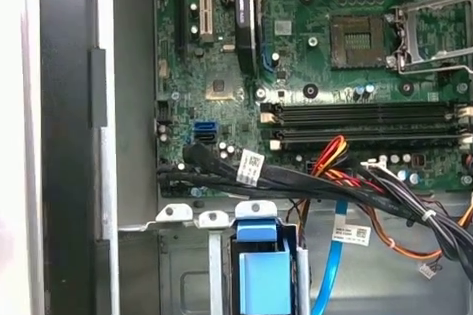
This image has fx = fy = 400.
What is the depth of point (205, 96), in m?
0.307
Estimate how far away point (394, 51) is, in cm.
30.5
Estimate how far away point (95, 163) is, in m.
0.154
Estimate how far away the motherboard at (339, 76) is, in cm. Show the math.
Actual size: about 24.1 cm
Edges: (156, 76), (468, 76)
Apparent size = 468 - 156 = 312 px
Distance from the camera = focal length * actual size / apparent size = 400 * 24.1 / 312 = 30.9 cm
